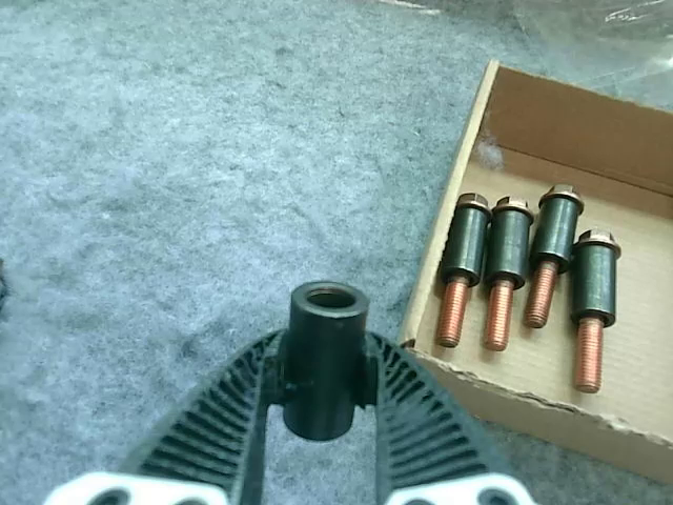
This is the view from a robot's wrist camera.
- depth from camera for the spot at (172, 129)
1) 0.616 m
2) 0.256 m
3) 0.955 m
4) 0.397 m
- 2) 0.256 m
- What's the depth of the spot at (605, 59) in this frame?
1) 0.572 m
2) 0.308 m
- 2) 0.308 m
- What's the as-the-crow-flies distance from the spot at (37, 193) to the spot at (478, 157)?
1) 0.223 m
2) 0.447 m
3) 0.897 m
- 1) 0.223 m
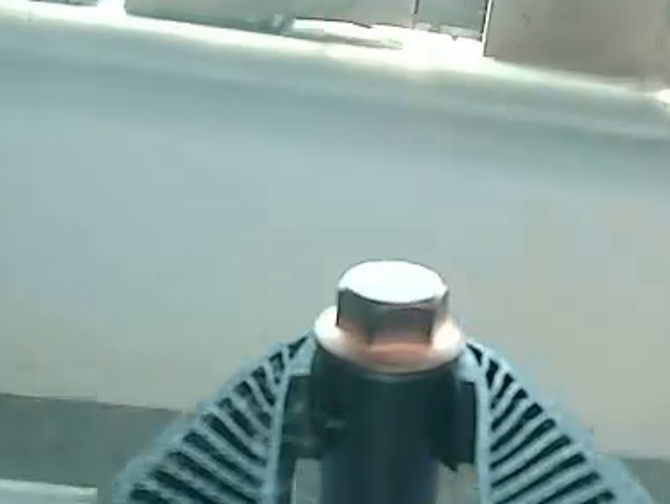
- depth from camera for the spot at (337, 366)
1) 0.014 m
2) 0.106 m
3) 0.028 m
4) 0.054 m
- 2) 0.106 m
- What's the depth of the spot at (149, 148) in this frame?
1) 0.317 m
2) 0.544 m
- 2) 0.544 m
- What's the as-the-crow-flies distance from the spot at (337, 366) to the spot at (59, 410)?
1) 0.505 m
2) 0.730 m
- 1) 0.505 m
